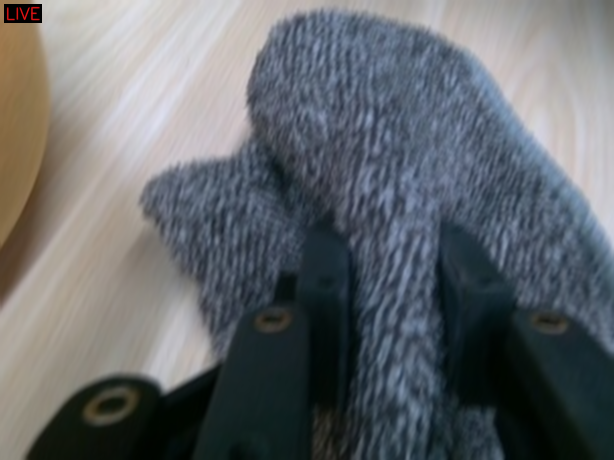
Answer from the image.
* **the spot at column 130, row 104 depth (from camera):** 0.16 m
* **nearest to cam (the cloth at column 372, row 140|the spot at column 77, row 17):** The cloth at column 372, row 140
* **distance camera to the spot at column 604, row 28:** 0.19 m
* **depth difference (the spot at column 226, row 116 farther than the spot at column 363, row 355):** 0.08 m
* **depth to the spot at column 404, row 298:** 0.08 m
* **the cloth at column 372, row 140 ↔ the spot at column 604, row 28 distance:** 0.17 m
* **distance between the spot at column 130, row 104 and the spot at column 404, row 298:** 0.12 m
